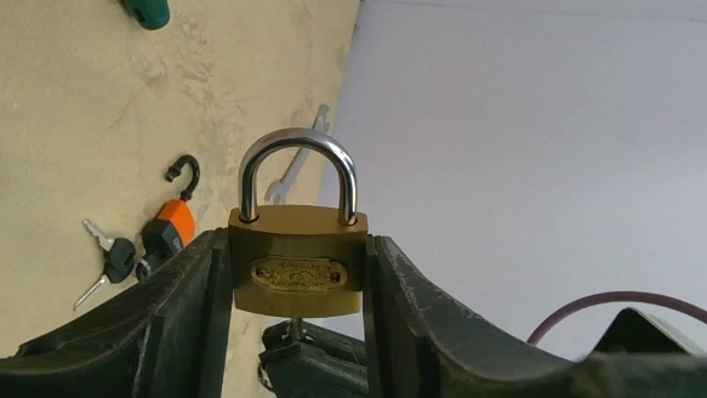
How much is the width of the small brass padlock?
35 millimeters
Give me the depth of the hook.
441 millimeters
